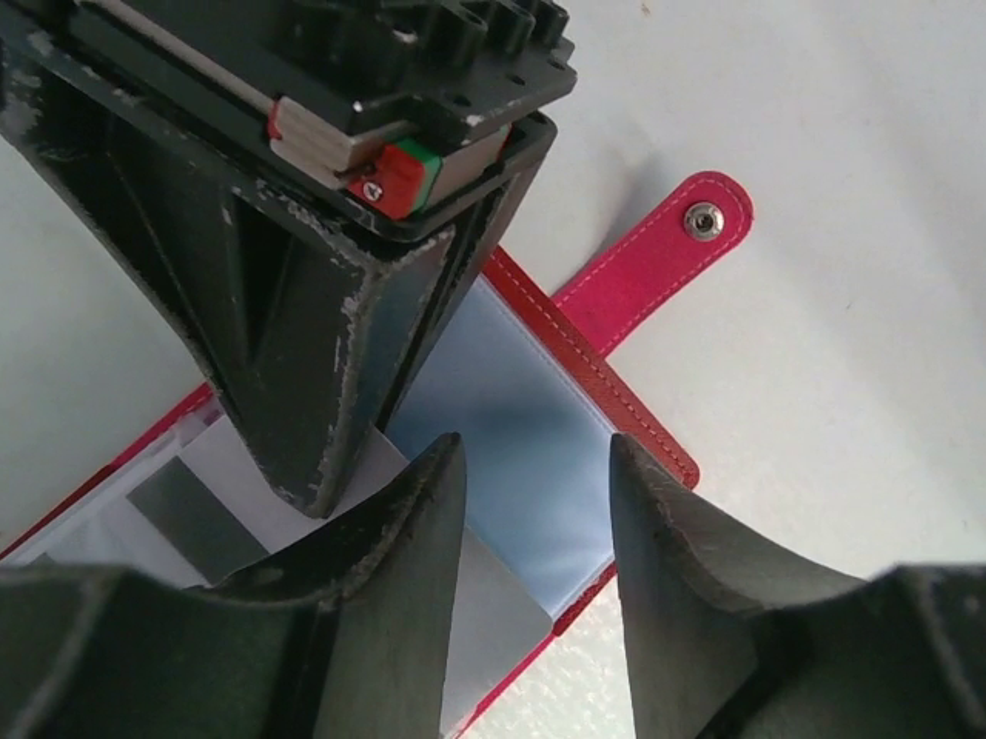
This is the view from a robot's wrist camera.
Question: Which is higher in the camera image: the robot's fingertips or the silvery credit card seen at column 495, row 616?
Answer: The robot's fingertips

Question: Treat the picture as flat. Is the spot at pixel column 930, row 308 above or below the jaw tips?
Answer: Above

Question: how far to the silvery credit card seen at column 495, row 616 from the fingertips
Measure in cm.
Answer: About 4.0 cm

